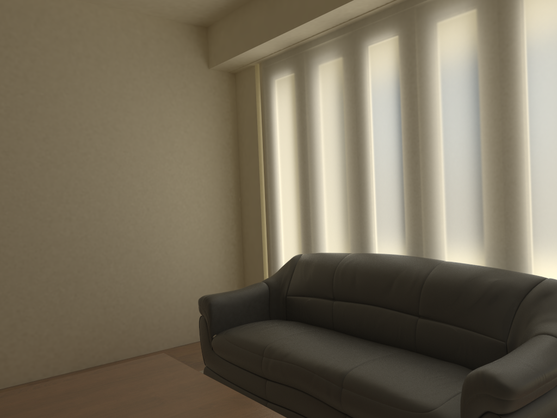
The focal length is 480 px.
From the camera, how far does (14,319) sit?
362 cm

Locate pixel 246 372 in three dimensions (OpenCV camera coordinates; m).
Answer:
(-0.20, 1.03, 3.04)

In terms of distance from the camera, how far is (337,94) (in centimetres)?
372

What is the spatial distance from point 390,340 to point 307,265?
2.99ft

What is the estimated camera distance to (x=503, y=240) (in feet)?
9.00

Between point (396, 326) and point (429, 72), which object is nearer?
point (396, 326)

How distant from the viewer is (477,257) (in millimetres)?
2871

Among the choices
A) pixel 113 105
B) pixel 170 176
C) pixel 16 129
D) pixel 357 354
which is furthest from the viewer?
pixel 170 176

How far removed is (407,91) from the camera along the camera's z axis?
10.5ft

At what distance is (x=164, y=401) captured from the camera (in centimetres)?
203

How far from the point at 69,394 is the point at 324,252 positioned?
7.36ft

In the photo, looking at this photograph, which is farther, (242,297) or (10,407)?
(242,297)

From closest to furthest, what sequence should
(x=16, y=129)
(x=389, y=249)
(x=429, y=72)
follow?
(x=429, y=72)
(x=389, y=249)
(x=16, y=129)

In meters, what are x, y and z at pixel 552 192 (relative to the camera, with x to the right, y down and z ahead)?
(1.43, -0.08, 2.52)

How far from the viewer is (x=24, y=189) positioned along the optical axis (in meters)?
3.67

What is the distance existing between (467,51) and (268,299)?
2173 mm

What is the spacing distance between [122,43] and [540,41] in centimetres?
321

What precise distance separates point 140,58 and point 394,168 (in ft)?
8.06

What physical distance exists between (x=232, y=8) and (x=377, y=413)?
3491 millimetres

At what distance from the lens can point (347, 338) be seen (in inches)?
114

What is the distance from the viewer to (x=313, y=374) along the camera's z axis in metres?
2.50

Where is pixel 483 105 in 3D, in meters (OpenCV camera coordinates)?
(1.19, -0.60, 2.80)

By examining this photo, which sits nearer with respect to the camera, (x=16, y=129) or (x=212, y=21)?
(x=16, y=129)
